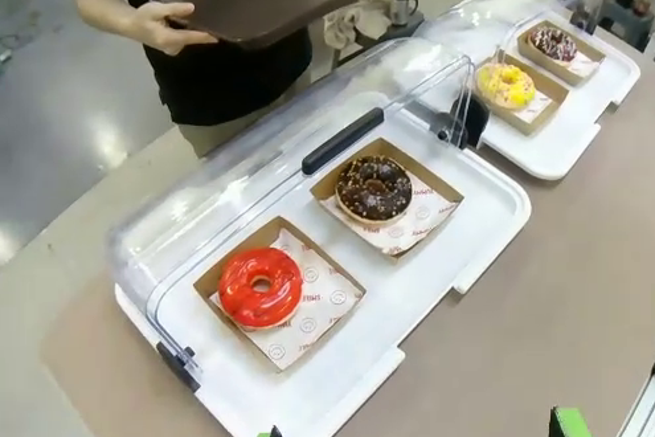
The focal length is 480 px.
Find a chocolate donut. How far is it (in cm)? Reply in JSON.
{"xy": [375, 188], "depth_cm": 56.7}
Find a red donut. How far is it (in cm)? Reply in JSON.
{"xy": [261, 286], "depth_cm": 51.0}
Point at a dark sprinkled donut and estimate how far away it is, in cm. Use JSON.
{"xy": [556, 44], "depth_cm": 75.0}
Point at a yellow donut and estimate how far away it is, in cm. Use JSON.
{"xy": [506, 85], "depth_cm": 66.8}
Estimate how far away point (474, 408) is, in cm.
49.7
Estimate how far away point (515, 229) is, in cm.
57.1
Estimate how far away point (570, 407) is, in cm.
50.4
